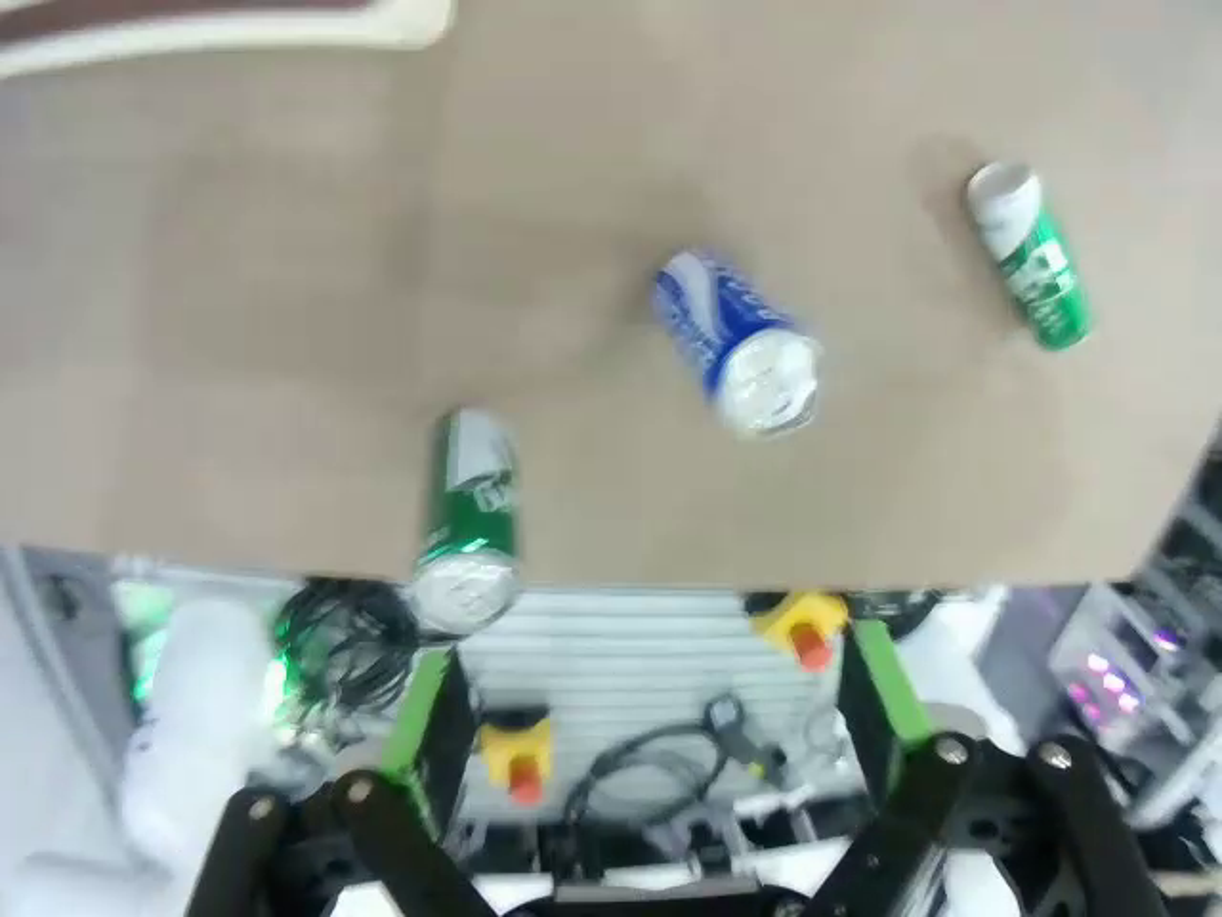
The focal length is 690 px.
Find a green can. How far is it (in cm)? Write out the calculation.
Location: (464, 587)
Edges: (428, 522), (514, 522)
Apparent size = 514 - 428 = 86 px
Actual size ≈ 4.2 cm
Depth = focal length · actual size / apparent size = 690 · 4.2 / 86 = 33.7 cm
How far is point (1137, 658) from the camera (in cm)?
198.2
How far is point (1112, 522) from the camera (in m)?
0.589
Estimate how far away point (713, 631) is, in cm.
75.4
